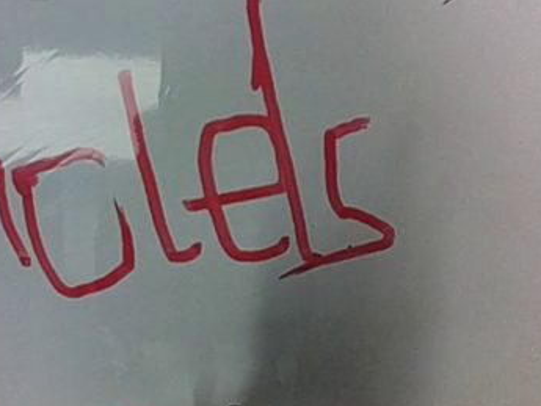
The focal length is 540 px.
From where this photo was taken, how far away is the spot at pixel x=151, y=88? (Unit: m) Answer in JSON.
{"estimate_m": 0.115}
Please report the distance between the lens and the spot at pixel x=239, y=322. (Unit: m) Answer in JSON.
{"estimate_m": 0.130}
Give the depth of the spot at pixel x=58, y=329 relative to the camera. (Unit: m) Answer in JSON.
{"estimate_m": 0.126}
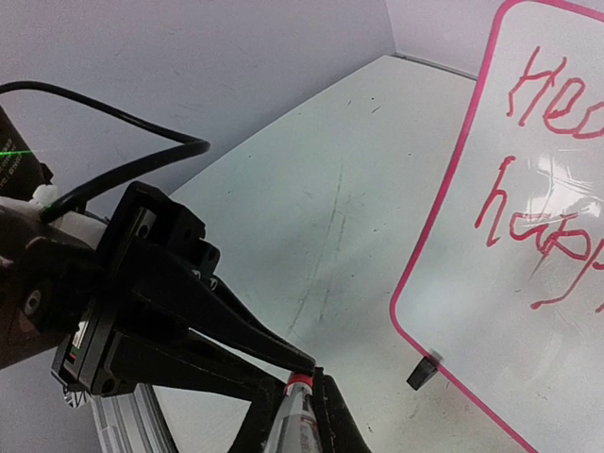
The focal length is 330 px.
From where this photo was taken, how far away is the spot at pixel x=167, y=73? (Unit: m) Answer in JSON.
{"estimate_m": 0.482}
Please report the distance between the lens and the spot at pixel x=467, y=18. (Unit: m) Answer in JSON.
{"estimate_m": 0.461}
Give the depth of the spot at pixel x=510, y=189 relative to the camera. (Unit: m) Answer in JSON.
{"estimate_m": 0.171}
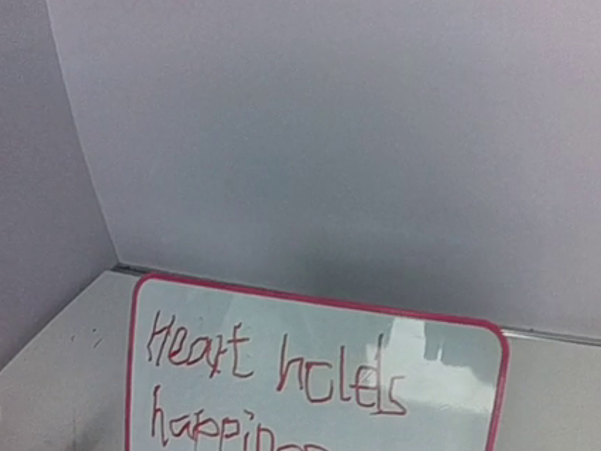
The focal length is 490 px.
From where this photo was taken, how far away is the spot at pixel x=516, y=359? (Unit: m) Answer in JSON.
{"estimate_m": 0.617}
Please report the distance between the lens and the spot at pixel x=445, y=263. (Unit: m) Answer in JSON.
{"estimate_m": 0.704}
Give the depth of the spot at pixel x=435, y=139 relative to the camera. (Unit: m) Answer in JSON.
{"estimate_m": 0.621}
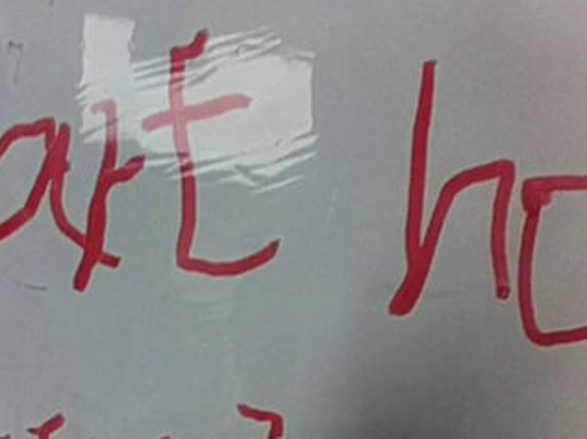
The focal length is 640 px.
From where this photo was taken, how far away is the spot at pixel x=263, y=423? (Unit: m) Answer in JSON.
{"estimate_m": 0.133}
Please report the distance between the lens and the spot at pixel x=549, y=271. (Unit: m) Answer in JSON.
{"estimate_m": 0.121}
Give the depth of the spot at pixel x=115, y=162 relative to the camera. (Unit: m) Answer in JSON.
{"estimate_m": 0.126}
